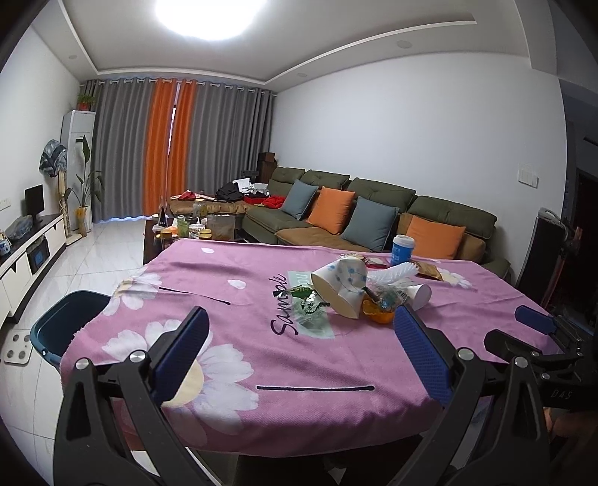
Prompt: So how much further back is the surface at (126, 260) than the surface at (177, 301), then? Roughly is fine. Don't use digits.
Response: One hundred forty-eight centimetres

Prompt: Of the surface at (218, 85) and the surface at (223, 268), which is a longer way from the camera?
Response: The surface at (218, 85)

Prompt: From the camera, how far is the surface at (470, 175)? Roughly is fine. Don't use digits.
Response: One hundred thirty-seven centimetres

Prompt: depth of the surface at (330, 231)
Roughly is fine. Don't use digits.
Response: Two hundred centimetres

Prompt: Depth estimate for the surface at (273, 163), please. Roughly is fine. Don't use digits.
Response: Three hundred sixty-seven centimetres

